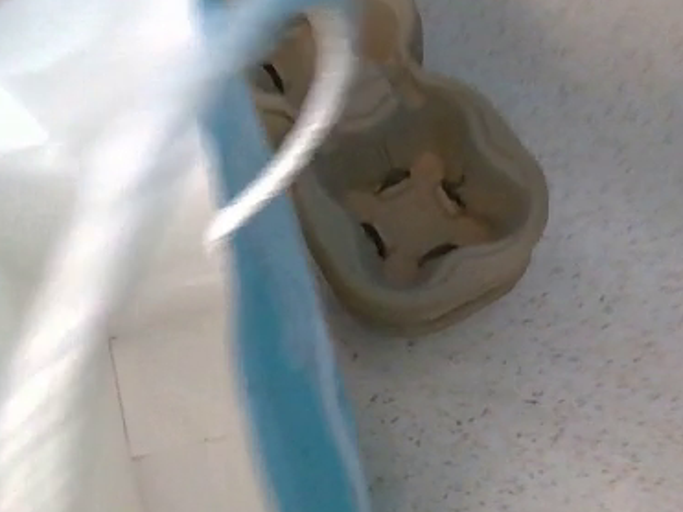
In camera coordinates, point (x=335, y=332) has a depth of 403 mm.
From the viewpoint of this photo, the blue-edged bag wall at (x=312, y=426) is 148 mm away.
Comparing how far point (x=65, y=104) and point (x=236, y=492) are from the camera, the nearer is point (x=65, y=104).
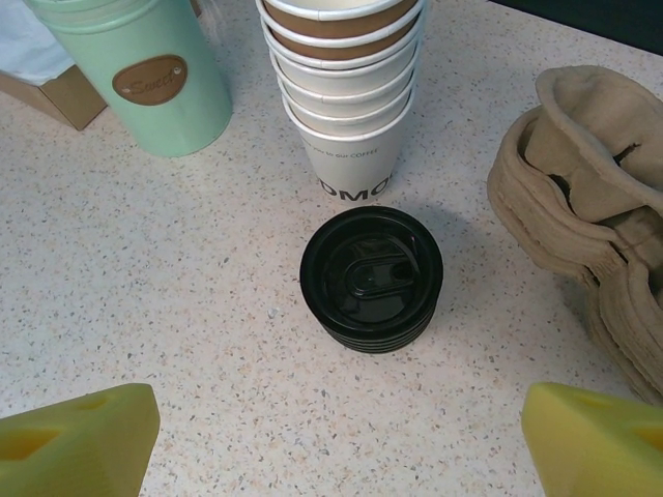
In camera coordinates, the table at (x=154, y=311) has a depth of 329 mm.
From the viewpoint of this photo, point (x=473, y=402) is 282 mm away.
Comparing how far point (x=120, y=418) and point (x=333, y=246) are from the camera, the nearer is point (x=120, y=418).
